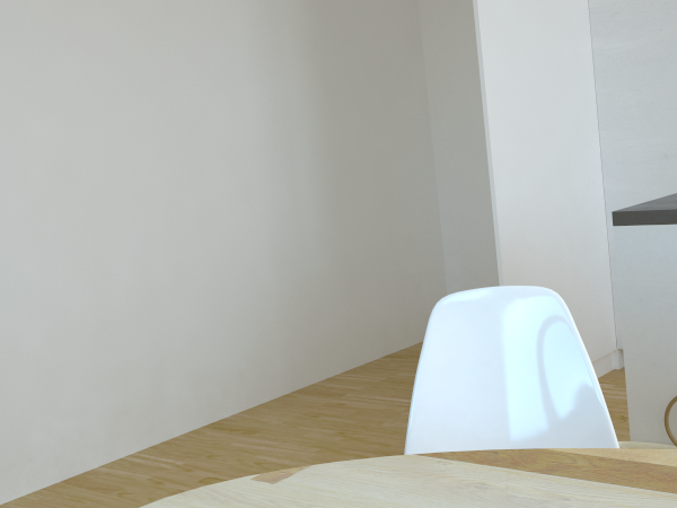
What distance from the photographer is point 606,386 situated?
450cm

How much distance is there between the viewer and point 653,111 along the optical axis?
447 centimetres

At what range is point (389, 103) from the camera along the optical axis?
223 inches

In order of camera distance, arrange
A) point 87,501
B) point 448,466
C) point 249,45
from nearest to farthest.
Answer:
point 448,466, point 87,501, point 249,45

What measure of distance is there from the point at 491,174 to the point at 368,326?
177cm

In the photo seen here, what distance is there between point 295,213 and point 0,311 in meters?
1.70

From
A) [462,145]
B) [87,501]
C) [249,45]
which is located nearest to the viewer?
[87,501]

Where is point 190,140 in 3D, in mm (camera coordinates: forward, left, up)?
(4523, 674, 515)

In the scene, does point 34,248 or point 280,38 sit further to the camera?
point 280,38

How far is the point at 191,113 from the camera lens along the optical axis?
453cm

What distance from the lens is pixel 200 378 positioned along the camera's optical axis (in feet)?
15.0

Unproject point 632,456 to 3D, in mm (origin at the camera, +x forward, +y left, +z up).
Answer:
(1454, -426, -293)

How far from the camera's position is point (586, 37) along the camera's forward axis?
15.0 ft

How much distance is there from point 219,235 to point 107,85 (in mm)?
886

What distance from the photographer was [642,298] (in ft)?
8.95

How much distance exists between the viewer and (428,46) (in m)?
5.89

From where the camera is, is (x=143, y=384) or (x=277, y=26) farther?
(x=277, y=26)

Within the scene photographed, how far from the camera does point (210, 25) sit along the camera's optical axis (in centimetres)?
462

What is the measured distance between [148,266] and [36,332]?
61 cm

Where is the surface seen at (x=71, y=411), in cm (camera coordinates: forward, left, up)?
(403, 108, -63)

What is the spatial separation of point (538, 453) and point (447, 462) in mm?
138

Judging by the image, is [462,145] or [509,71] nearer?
[509,71]

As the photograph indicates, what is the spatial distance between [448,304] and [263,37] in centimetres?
315
